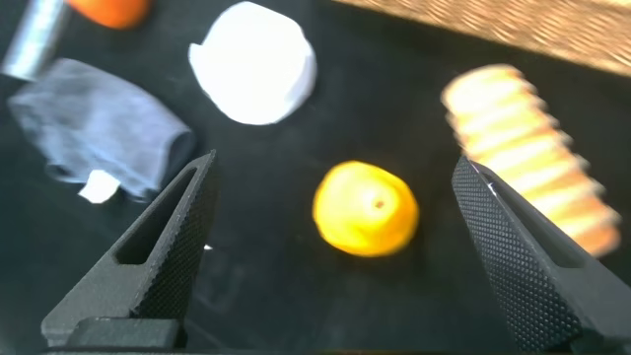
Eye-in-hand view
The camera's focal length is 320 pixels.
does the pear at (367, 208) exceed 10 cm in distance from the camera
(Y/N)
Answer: Y.
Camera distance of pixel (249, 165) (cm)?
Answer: 30.1 cm.
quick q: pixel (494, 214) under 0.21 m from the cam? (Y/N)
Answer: Y.
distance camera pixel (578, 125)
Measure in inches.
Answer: 9.5 in.
